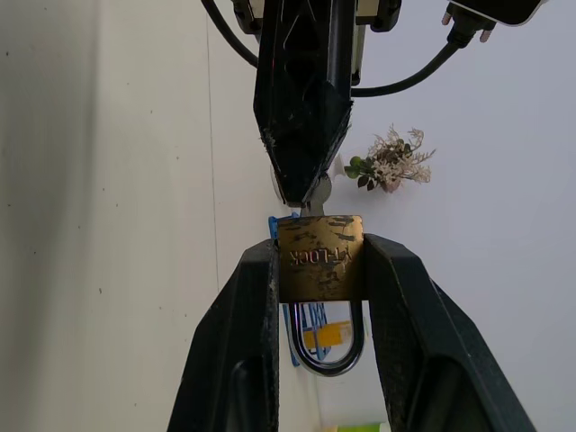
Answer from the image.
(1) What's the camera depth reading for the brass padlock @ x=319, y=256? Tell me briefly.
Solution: Estimated at 9.6 cm.
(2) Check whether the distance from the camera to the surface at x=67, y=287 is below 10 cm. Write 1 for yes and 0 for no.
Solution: 0
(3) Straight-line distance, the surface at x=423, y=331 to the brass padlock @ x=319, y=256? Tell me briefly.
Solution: It comes to 3.8 cm.
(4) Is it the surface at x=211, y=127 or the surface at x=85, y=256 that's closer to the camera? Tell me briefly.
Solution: It's the surface at x=85, y=256.
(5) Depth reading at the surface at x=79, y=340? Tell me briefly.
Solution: Around 18.2 cm.
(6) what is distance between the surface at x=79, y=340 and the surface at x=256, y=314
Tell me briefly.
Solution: 15.9 cm or so.
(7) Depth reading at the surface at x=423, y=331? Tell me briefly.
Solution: The surface at x=423, y=331 sits about 6.3 cm away.
